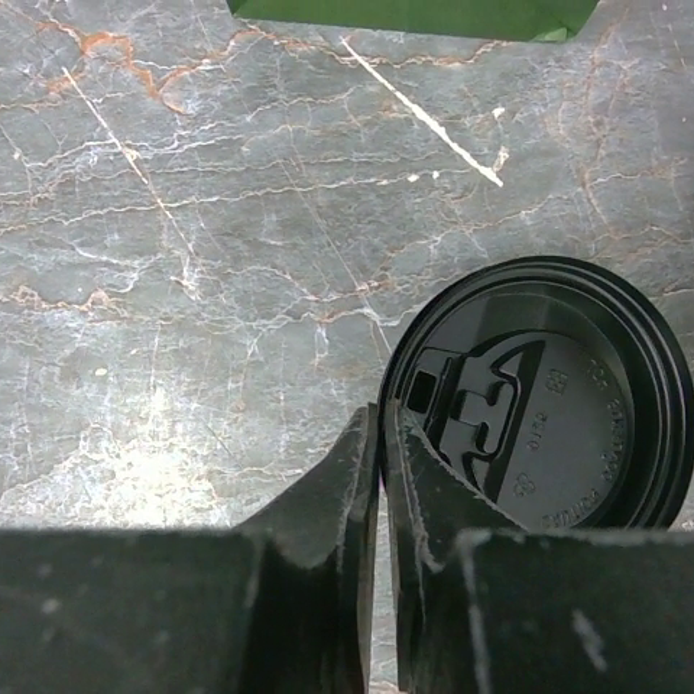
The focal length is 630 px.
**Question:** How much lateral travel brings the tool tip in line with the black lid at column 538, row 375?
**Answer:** Right: 4.3 cm.

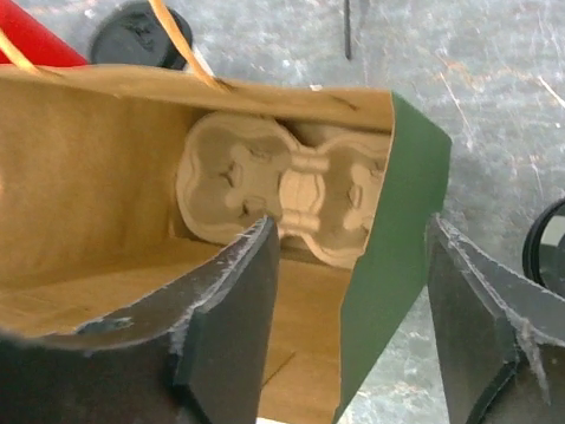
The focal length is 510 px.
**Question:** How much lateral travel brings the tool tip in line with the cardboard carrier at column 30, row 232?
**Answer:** Left: 17.2 cm.

